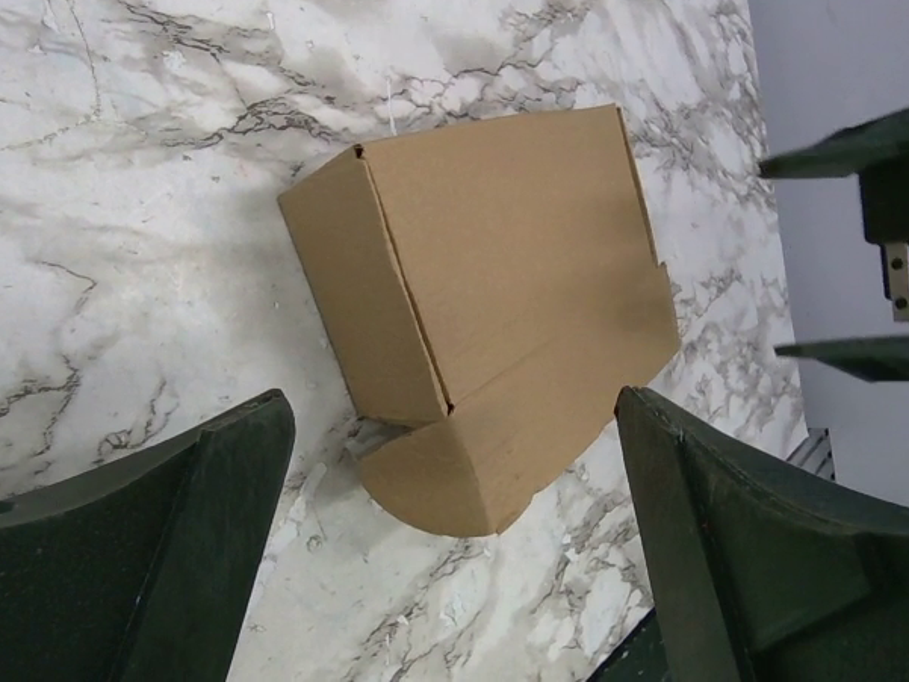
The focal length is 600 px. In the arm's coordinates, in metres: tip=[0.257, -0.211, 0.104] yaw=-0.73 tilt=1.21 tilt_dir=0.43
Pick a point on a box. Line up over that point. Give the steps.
Box: pixel (489, 282)
Going straight down, the gripper lands at: (272, 408)
Offset right in the picture ≈ 0.056 m
Offset up in the picture ≈ 0.047 m
Picture right, in the arm's axes = (cos(yaw), sin(yaw)) = (cos(-0.73), sin(-0.73)) = (0.745, -0.667)
Picture up, in the arm's axes = (-sin(yaw), cos(yaw)) = (0.667, 0.745)
Move = offset right * picture right + offset up * picture up = 0.056 * (0.745, -0.667) + 0.047 * (0.667, 0.745) = (0.073, -0.002) m
New position = tip + move = (0.257, -0.211) + (0.073, -0.002) = (0.330, -0.213) m
Distance to move = sqrt(0.073^2 + (-0.002)^2) = 0.073 m
Lined up to begin with (within 0.02 m)? 0.073 >= 0.02, so no
